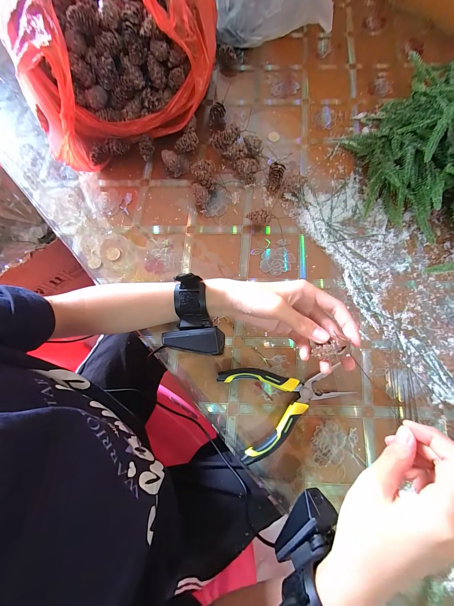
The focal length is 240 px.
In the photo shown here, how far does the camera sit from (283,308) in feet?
0.727

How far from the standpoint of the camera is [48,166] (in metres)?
0.386

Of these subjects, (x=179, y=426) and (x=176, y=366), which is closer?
(x=176, y=366)

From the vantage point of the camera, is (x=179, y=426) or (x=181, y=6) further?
(x=179, y=426)

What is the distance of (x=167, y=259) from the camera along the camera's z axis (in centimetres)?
34.9

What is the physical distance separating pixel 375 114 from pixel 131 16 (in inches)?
14.75

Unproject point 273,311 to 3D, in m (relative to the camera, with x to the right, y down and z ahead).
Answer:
(0.043, 0.008, 0.225)

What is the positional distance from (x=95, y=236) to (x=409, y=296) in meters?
0.450

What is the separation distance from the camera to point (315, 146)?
1.262 ft

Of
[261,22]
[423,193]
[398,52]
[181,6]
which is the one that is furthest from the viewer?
[398,52]

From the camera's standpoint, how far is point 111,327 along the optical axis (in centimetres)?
28.8

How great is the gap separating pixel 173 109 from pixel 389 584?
52.6cm

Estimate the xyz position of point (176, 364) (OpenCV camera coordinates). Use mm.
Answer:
(-66, 80, 316)

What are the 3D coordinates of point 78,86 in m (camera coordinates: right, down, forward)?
(-0.192, -0.279, 0.310)

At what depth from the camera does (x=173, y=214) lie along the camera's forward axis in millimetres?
359

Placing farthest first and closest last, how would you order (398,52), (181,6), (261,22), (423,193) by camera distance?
(398,52), (261,22), (423,193), (181,6)

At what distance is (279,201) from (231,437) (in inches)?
13.07

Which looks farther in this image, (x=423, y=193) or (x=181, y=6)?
(x=423, y=193)

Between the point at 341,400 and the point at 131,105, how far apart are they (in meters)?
0.472

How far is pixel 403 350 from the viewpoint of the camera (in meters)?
0.307

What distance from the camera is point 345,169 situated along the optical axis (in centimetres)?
37.4

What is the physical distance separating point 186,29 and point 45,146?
27.9 cm

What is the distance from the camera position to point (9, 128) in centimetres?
41.1
